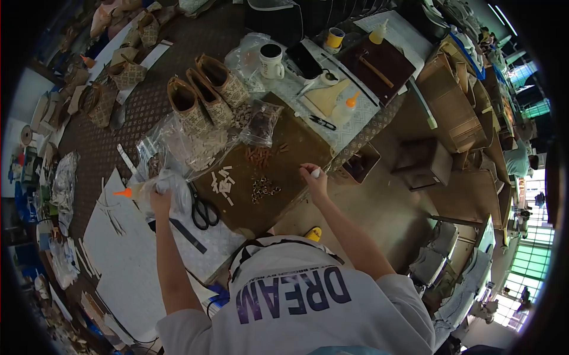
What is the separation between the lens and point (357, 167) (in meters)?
1.205

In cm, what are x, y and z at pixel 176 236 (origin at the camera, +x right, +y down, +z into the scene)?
(-39.8, 20.6, 60.0)

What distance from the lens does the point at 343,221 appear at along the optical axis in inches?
17.67

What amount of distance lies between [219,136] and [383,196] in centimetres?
144.8

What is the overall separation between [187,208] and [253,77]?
53.6 cm

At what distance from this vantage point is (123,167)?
0.608m

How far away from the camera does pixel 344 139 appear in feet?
2.091

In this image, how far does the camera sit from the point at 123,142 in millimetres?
590

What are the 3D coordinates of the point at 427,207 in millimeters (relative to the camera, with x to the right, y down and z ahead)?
(1615, 260, 1507)

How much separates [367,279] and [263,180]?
0.443 metres

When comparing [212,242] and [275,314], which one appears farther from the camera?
[212,242]

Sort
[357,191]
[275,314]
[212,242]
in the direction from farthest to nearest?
[357,191]
[212,242]
[275,314]

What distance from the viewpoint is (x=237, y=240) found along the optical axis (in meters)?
0.604

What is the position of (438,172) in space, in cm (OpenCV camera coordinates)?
(125.3, -8.4, 104.0)

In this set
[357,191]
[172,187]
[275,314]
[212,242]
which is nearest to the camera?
[275,314]

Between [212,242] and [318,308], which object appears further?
[212,242]

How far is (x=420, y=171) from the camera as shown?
1420 millimetres

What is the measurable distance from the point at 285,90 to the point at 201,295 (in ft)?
2.875

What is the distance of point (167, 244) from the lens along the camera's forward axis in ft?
1.302

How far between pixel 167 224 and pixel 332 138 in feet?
2.010

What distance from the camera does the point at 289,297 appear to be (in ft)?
0.778

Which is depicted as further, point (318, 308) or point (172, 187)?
point (172, 187)

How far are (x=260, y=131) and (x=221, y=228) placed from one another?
359 mm
